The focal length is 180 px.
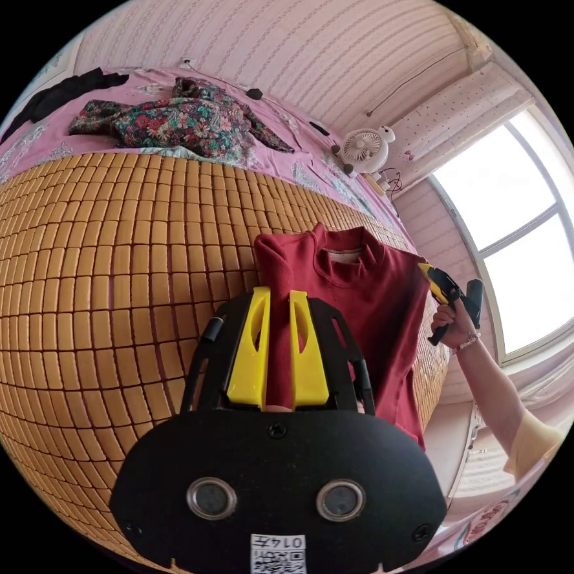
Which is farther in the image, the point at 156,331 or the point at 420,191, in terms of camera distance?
the point at 420,191

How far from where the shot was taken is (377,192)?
0.996 m

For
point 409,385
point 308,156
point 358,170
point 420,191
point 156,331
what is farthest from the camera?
point 420,191

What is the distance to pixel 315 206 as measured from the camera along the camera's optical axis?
0.449 m

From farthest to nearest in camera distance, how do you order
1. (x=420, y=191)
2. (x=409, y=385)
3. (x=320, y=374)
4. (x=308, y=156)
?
(x=420, y=191)
(x=308, y=156)
(x=409, y=385)
(x=320, y=374)

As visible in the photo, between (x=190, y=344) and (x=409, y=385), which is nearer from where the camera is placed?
(x=190, y=344)

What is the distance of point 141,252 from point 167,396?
0.175 m

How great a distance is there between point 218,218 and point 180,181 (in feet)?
0.340

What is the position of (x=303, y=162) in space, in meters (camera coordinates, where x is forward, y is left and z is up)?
(0.536, -0.058, 0.424)

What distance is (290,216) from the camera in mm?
370

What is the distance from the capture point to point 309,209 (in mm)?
426

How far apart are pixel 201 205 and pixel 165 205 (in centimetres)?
6.1

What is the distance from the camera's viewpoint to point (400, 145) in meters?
1.231

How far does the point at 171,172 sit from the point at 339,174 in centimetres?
70.6

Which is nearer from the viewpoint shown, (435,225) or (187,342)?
(187,342)

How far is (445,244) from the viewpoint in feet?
4.066

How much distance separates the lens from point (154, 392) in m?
0.142

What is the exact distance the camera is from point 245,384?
0.064m

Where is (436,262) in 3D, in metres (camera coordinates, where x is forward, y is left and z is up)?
(1.314, -1.356, 0.224)

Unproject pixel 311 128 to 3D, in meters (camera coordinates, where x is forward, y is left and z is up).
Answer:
(0.838, -0.154, 0.949)

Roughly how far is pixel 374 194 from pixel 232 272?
1.027 m

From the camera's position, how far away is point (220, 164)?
1.044 ft

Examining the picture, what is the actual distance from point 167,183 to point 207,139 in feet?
0.499
